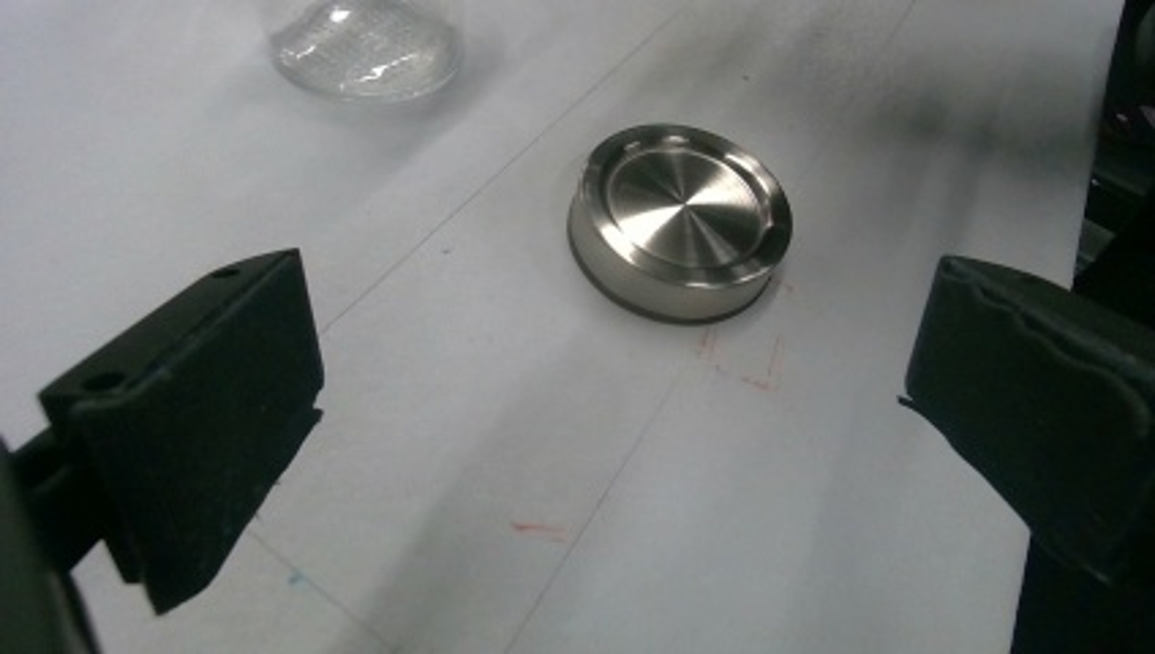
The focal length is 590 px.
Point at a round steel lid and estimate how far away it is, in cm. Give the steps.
Position in the image: (679, 211)
Endpoints: (577, 190), (781, 258)
Size in pixels = √((781 - 577)² + (258 - 190)²) = 215 px
Physical size ≈ 6.8 cm
Distance = focal length × physical size / size in pixels = 590 × 6.8 / 215 = 18.7 cm
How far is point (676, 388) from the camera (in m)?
0.178
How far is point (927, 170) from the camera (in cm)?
25.1
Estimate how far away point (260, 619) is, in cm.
13.2
